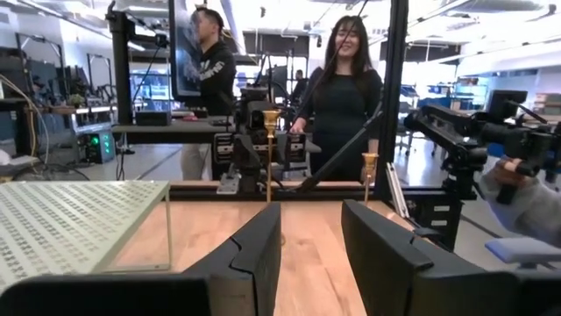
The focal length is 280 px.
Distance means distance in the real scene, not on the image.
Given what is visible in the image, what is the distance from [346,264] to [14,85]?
4.625 m

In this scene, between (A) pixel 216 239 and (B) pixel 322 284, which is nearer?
(B) pixel 322 284

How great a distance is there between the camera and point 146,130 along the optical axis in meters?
1.007

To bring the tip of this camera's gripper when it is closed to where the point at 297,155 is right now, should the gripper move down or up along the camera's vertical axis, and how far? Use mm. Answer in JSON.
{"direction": "up", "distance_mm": 30}

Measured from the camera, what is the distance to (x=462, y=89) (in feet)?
15.163

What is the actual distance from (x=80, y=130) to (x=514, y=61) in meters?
6.574

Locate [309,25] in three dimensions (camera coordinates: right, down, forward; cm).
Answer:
(44.1, -222.1, 462.2)

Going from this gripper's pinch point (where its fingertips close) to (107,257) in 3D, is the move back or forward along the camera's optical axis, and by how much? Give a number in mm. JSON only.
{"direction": "forward", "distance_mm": 115}

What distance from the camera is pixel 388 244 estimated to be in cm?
6.9

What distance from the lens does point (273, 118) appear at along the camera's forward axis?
0.522 m

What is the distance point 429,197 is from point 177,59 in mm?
887

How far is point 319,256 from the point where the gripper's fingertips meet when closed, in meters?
0.404

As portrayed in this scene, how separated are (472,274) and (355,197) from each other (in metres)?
0.744

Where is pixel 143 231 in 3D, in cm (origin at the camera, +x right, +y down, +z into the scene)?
(-27.2, 13.7, 55.0)

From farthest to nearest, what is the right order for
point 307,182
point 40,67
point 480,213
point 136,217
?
point 40,67 > point 480,213 > point 307,182 > point 136,217

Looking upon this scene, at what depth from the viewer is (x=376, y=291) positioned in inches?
3.01

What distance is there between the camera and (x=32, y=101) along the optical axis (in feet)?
12.039

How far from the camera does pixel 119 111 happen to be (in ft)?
3.379

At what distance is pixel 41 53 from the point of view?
4153 millimetres

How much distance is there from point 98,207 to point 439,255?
35.0cm

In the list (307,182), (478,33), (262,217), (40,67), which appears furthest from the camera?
(478,33)

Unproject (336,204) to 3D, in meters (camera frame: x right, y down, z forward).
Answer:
(0.136, 0.110, 0.728)

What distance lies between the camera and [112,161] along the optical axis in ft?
14.147

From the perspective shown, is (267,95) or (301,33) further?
(301,33)

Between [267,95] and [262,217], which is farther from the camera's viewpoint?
[267,95]

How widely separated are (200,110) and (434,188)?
114.0cm

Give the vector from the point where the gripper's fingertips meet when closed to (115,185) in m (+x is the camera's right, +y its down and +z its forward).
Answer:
(-0.242, 0.015, 0.281)
